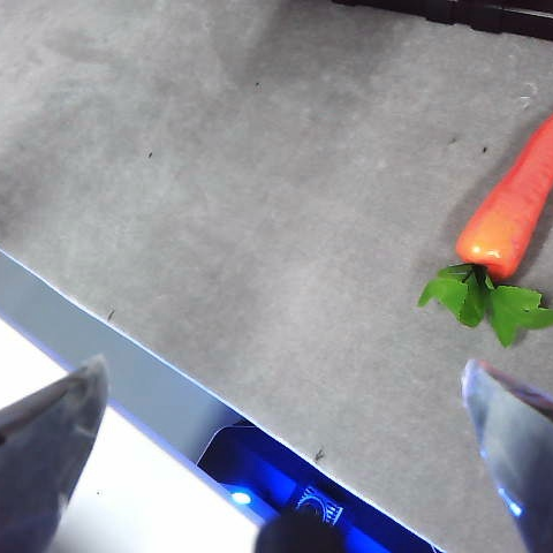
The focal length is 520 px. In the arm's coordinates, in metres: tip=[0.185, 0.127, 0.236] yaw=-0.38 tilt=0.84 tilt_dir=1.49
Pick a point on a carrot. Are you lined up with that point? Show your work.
Carrot: pixel (514, 213)
Going straight down, the gripper lands at: (397, 456)
Gap right in the picture ≈ 0.088 m
Gap up in the picture ≈ 0.139 m
Picture right, in the arm's axes = (cos(yaw), sin(yaw)) = (cos(-0.38), sin(-0.38)) = (0.929, -0.371)
Picture up, in the arm's axes = (-sin(yaw), cos(yaw)) = (0.371, 0.929)
Move = gap right · picture right + gap up · picture up = 0.088 · (0.929, -0.371) + 0.139 · (0.371, 0.929) = (0.133, 0.096) m
Goal = tip + move = (0.185, 0.127) + (0.133, 0.096) = (0.318, 0.223) m
Distance to move = √(0.133² + 0.096²) = 0.164 m
Lined up (within 0.02 m)? 0.164 ≥ 0.02, so no
